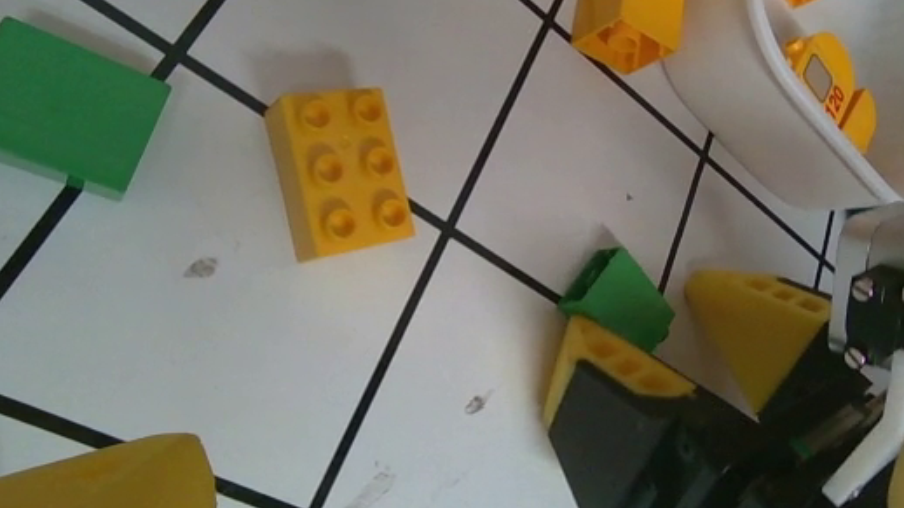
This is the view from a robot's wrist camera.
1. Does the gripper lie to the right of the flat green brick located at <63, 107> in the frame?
Yes
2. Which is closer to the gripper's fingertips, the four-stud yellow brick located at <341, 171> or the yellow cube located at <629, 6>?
four-stud yellow brick
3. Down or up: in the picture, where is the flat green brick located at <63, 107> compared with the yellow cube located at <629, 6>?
down
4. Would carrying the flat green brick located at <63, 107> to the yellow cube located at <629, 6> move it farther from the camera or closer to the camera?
farther
